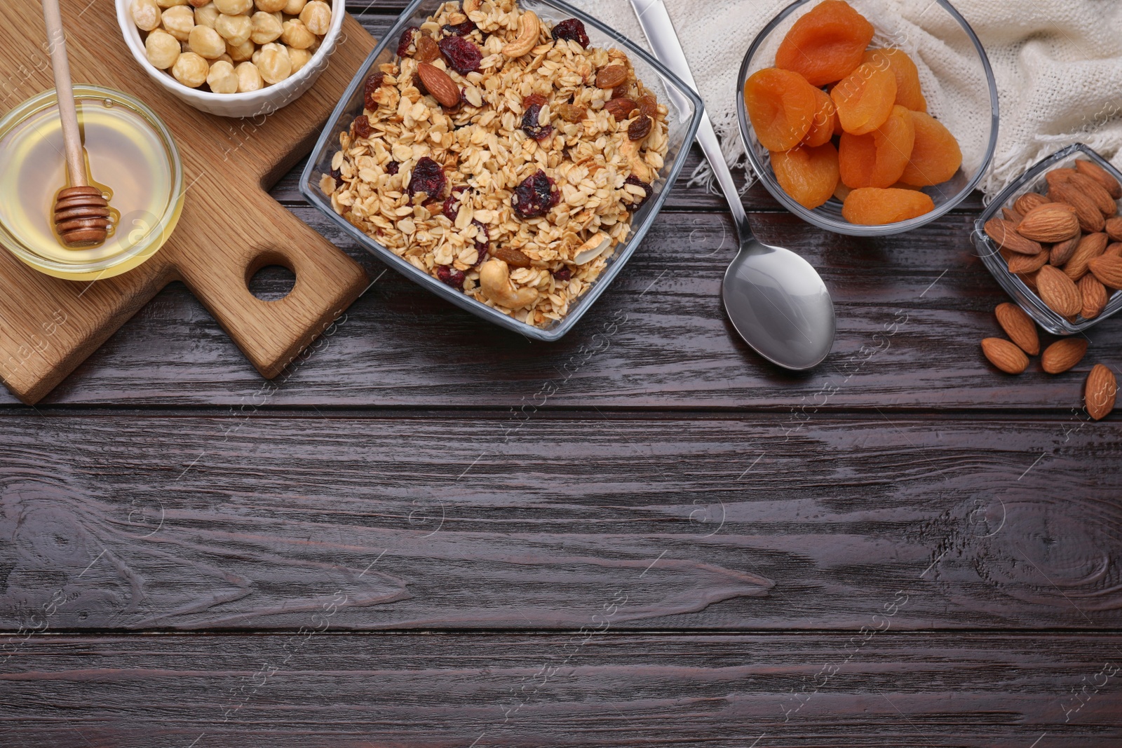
Input: How long is it, the dried apricot at (884, 205)?
Output: approximately 1.6 in
Input: Tell me how far into the scene the dried apricot at (884, 205) sits, measured from the camera.
Output: approximately 18.6 in
